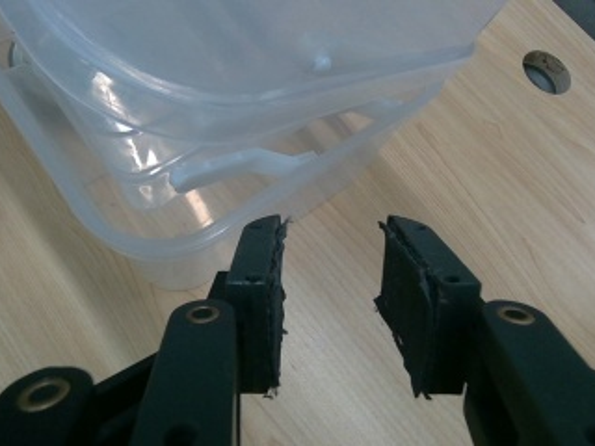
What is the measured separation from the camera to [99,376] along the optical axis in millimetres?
212

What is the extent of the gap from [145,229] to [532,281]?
26.7 cm

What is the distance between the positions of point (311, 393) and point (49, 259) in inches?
6.59

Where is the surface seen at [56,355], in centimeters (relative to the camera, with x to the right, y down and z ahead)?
(-12.6, 7.0, 21.1)

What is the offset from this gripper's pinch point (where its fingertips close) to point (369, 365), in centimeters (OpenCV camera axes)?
(3.4, 7.9, 13.1)

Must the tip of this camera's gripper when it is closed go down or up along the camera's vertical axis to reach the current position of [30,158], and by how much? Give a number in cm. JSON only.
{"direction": "up", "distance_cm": 4.6}

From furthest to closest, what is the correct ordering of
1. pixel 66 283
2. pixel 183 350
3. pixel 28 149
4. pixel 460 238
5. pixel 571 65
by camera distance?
pixel 571 65 > pixel 460 238 > pixel 28 149 > pixel 66 283 > pixel 183 350

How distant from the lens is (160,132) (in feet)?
0.83

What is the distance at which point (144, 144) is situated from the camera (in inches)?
10.11

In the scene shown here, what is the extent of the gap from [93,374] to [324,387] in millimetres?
126

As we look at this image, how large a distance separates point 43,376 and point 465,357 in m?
0.07

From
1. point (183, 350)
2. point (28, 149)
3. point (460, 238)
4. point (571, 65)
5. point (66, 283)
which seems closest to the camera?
point (183, 350)

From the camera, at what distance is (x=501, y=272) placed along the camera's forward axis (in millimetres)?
285

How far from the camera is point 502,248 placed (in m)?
0.29

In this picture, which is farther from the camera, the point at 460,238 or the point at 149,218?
the point at 460,238

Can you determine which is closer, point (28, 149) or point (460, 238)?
point (28, 149)

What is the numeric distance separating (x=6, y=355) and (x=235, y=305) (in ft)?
0.65

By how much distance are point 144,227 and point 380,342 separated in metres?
0.16

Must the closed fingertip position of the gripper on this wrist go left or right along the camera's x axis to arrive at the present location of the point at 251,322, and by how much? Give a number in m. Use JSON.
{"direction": "left", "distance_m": 0.018}

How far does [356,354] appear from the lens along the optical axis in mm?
244

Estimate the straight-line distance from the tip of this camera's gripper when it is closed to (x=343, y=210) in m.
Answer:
0.17

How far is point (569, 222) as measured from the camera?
0.31 m

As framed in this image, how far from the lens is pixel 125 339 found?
0.727 ft

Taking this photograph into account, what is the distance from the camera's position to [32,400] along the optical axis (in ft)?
0.18

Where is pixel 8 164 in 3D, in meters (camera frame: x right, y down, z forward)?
(-0.174, -0.035, 0.242)

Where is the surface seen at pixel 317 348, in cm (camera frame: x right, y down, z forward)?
(1.2, 7.5, 24.1)
